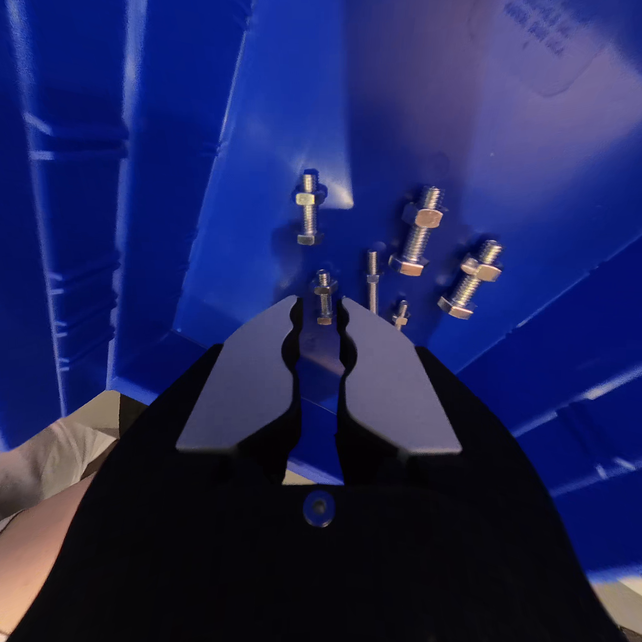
Q: Estimate, in the real 3D scene, the distance from the point at 50,347 to the point at 307,376. Give it in cm. Just the number.
A: 13.9
Q: Estimate, in the real 3D scene, the distance from the point at 508,140 to the point at 183,477. Give it in cm. Just the number.
A: 15.7
Q: Estimate, in the real 3D scene, the distance from the point at 336,476 to the point at 252,391. Give it in cm. Just the number.
A: 14.6
